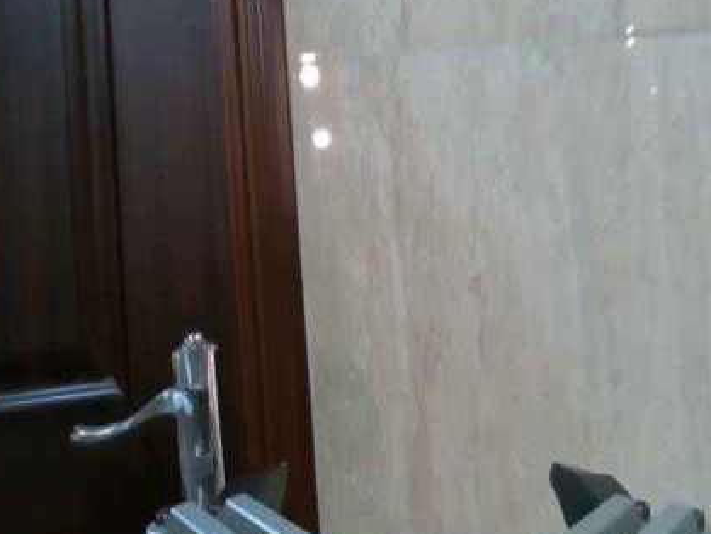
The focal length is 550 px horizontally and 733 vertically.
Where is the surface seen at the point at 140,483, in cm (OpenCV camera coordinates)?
(-20.7, 15.9, 53.3)

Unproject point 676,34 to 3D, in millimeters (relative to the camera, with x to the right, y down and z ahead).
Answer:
(283, -153, 461)

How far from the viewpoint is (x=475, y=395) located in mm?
443

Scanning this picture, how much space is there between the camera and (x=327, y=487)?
0.439m

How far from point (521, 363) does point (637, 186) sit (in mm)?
154

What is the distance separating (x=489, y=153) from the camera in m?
0.454

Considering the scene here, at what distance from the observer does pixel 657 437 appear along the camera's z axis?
443mm

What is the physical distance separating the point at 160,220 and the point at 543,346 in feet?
1.224

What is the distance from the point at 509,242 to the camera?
45.0 cm

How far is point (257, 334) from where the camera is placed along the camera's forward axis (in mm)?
437

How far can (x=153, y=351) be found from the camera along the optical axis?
0.542 meters

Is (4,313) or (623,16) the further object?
(4,313)

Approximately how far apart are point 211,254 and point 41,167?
6.89 inches

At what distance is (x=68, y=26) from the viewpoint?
0.553 metres

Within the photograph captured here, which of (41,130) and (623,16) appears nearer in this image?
(623,16)

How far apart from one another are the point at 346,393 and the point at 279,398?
0.054m

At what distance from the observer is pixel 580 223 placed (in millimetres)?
452

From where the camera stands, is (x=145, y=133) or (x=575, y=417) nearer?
(x=575, y=417)

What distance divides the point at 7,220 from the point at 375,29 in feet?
1.249

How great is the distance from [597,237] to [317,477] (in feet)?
0.921

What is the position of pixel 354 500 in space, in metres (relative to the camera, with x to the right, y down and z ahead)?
(0.001, 0.143, 0.438)
